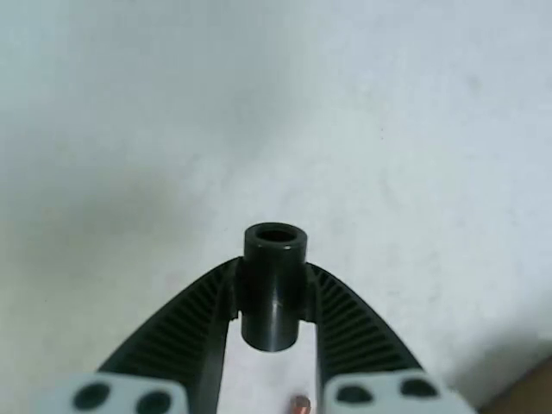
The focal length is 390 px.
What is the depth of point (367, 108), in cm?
17.0
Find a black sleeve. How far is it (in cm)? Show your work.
Location: (274, 285)
Edge pixels: (266, 351), (277, 223)
Apparent size = √((277 − 266)² + (351 − 223)²) = 128 px
Physical size ≈ 4.2 cm
Distance from the camera = focal length × physical size / apparent size = 390 × 4.2 / 128 = 12.8 cm
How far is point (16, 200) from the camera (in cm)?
17.6
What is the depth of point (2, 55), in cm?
16.1
